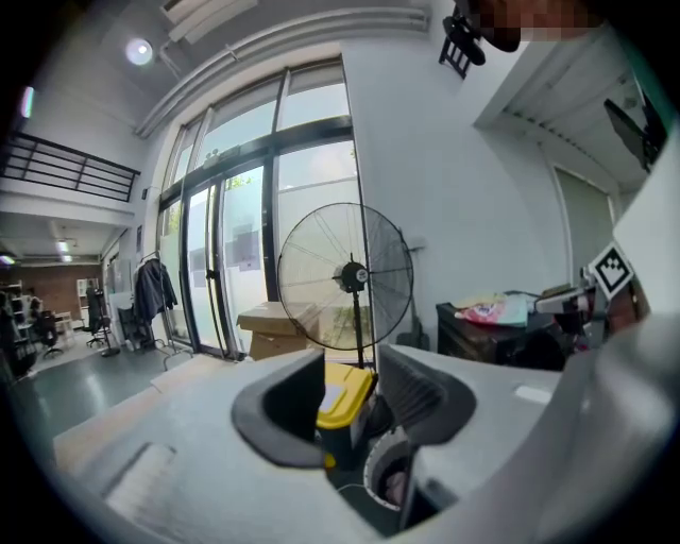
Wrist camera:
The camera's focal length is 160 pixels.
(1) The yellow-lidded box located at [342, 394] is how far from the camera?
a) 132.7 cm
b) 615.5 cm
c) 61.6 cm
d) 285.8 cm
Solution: c
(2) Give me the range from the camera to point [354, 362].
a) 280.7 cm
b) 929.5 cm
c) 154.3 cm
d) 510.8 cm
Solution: c
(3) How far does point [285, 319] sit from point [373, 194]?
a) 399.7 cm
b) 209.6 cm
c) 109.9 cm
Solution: c
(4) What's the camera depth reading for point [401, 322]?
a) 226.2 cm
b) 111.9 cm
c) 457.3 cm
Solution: b
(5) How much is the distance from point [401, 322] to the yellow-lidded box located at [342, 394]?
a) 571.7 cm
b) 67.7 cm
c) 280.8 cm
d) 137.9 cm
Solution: b
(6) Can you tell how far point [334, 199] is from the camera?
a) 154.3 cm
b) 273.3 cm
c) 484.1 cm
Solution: a
